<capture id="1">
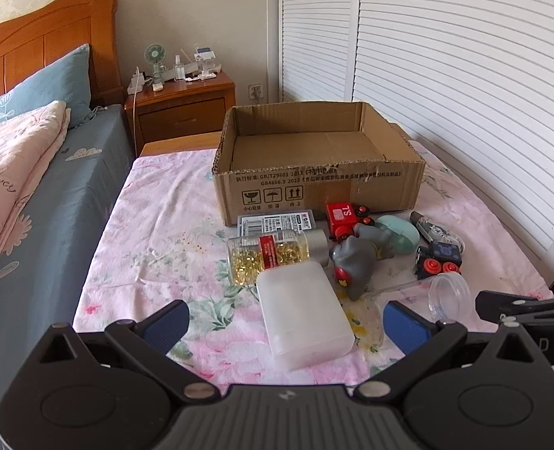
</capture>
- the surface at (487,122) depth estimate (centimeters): 45.6
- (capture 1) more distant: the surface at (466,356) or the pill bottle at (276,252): pill bottle at (276,252)
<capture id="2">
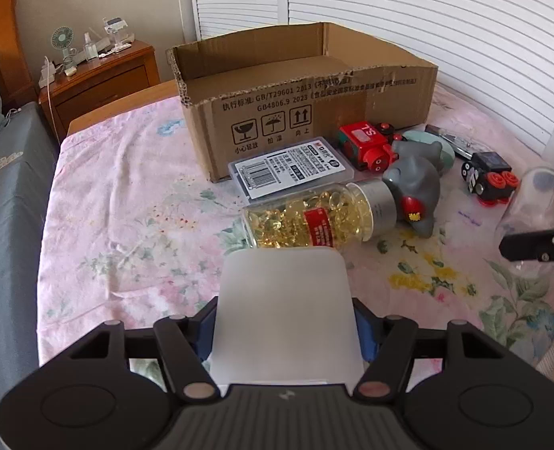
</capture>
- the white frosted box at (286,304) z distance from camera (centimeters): 12.2
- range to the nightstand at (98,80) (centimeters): 83.7
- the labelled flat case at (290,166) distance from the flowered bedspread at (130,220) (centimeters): 13.8
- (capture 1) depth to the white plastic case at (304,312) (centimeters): 22.9
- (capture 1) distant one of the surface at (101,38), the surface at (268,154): surface at (101,38)
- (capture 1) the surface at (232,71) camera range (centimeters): 146.2
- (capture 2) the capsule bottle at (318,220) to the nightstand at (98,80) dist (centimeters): 108.0
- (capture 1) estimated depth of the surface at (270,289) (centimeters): 24.6
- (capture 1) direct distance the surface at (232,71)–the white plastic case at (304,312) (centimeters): 155.6
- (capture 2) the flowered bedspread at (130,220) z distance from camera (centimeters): 22.6
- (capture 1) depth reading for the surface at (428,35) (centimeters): 51.2
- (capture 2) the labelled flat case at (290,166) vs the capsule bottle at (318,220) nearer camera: capsule bottle
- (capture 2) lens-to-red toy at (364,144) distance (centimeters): 23.4
